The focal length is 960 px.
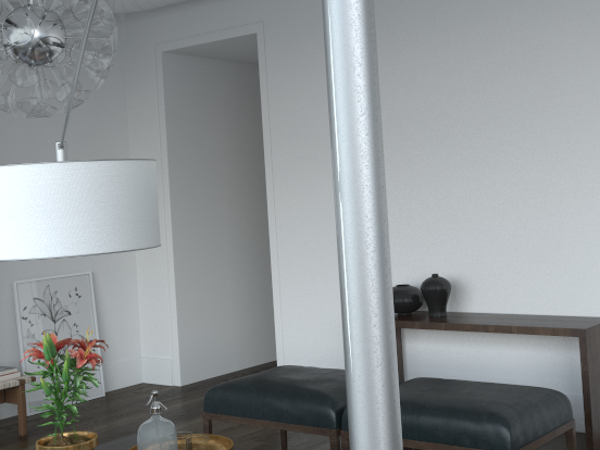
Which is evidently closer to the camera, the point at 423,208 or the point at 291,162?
the point at 423,208

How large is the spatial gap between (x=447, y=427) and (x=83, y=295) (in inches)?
145

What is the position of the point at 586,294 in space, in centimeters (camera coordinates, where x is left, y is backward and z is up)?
(-151, -507, -36)

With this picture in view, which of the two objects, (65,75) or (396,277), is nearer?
(65,75)

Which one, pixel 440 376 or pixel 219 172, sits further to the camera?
pixel 219 172

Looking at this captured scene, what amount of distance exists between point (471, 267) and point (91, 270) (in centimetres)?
290

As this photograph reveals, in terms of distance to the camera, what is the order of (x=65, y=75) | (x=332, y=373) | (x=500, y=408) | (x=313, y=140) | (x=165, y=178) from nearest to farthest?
(x=65, y=75)
(x=500, y=408)
(x=332, y=373)
(x=313, y=140)
(x=165, y=178)

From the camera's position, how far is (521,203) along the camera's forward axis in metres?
5.27

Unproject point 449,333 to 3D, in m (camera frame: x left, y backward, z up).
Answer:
(-0.87, -5.62, -0.62)

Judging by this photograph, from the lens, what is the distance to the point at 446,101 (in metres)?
5.52

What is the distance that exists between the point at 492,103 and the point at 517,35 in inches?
15.8

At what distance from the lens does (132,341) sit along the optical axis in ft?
23.9

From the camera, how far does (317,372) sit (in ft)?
15.6

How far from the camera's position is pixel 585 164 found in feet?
16.4

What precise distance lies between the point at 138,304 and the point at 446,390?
367 cm

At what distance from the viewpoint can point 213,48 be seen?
696cm

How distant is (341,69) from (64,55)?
9.11ft

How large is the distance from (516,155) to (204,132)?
9.38 ft

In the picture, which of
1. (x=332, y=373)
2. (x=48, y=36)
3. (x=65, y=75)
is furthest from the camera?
(x=332, y=373)

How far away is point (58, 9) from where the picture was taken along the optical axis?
9.94ft

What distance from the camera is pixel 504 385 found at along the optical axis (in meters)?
4.21

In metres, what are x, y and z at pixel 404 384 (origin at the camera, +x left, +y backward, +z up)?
(-0.47, -4.39, -0.72)

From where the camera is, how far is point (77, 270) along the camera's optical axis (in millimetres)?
6918
